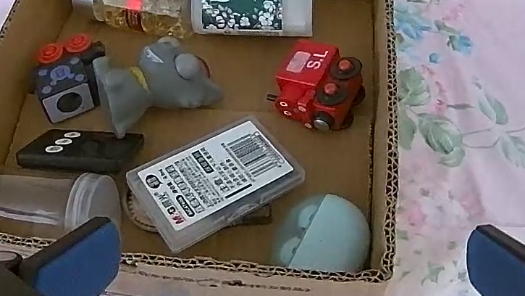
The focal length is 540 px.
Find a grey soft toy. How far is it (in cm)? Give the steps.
Position in the image: (166, 76)
Endpoints: (102, 100), (205, 63)
Size in pixels = √((205 − 102)² + (100 − 63)²) = 109 px
Real size ≈ 6.7 cm
Depth = focal length × real size ÷ size in pixels = 540 × 6.7 ÷ 109 = 33.2 cm
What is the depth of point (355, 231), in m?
0.281
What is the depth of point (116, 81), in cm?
30.1
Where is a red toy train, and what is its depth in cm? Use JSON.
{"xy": [319, 83], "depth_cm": 32.3}
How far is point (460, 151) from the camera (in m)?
0.347
